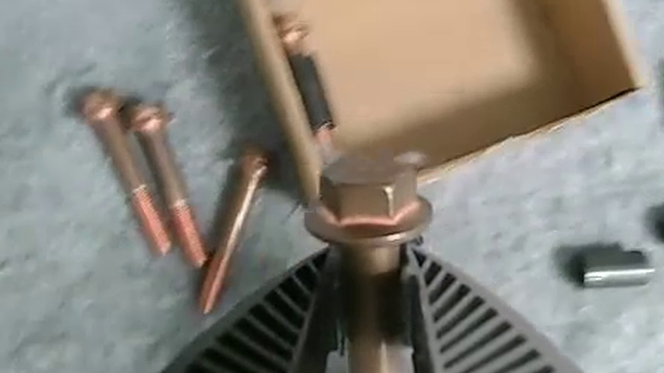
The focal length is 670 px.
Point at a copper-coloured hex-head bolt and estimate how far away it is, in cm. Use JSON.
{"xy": [147, 119], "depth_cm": 29.2}
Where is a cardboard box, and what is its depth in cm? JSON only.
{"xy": [455, 0], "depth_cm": 34.3}
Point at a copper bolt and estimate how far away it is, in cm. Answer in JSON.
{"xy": [101, 104], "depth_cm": 29.0}
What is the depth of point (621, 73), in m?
0.305
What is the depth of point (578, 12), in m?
0.324
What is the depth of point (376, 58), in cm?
33.0
